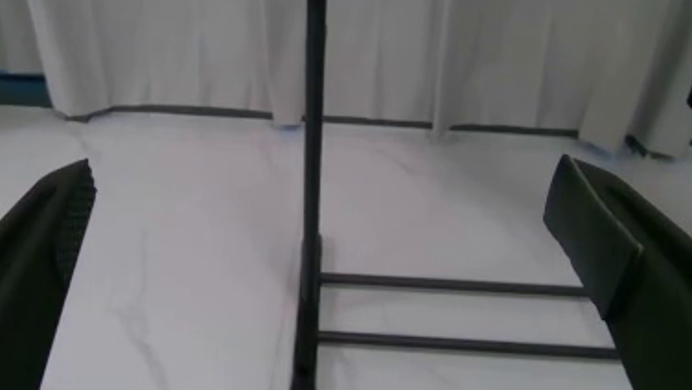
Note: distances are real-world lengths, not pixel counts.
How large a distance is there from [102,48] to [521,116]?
1.123m

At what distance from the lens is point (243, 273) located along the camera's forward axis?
1.140 m

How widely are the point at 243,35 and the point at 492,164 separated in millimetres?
701

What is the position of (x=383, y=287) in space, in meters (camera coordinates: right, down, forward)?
(0.067, 0.175, 1.138)

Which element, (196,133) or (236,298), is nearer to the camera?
(236,298)

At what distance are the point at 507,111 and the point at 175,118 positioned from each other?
2.914 feet

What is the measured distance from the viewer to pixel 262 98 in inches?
63.20

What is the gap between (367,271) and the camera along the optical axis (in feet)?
3.884

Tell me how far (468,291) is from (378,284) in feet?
0.547

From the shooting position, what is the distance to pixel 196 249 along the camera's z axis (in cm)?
118.7

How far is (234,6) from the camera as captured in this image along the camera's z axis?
1466 millimetres

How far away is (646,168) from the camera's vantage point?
157.1 cm

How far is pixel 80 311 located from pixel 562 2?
128.4 cm

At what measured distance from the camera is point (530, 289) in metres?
1.149

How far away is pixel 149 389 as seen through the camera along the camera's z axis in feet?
2.988

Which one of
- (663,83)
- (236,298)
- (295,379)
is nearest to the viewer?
(295,379)

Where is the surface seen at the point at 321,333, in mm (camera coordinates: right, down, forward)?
(-45, 238, 1024)

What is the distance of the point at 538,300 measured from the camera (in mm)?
1141

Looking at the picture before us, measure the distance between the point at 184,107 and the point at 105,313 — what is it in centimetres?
76.2

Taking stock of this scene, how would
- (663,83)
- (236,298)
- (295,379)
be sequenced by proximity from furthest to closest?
(663,83), (236,298), (295,379)

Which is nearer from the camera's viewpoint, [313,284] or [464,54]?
[313,284]

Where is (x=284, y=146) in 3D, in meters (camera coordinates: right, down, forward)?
(-0.163, -0.124, 1.545)

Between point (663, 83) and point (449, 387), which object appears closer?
point (449, 387)
